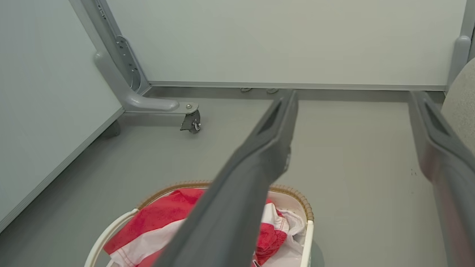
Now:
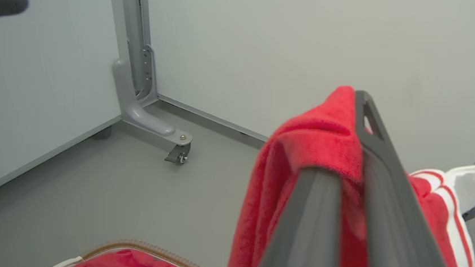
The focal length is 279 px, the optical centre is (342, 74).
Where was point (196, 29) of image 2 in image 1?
[159, 0]
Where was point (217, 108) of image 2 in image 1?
[210, 72]
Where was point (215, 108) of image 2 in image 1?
[209, 74]
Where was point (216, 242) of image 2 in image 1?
hidden
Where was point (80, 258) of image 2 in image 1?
[136, 209]
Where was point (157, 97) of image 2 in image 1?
[150, 85]
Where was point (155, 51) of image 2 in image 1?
[128, 40]
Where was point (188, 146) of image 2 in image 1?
[197, 113]
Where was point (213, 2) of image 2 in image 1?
out of view
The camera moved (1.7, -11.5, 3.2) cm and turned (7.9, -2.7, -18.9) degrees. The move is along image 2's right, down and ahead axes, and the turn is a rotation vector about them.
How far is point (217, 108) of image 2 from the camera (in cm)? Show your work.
Match in image 1: (210, 72)
Lens distortion: small
With the camera's turn undone = (210, 72) rotated by (-7.9, 2.7, 18.9) degrees = (227, 70)
Shift in y = 70 - 108 = -38 px
Pixels from centre = 70 - 74 = -4 px
Depth = (focal length · move down - pixels from centre · move ahead) / shift = (279 · (-11.5) - (-4) · 3.2) / (-38) = (-3208.5 - (-12.8)) / (-38) = -3195.7 / (-38) = 84.1 cm
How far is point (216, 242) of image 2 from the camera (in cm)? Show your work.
Match in image 1: hidden, so can't triangulate
Depth by eye ≈ 60.1 cm
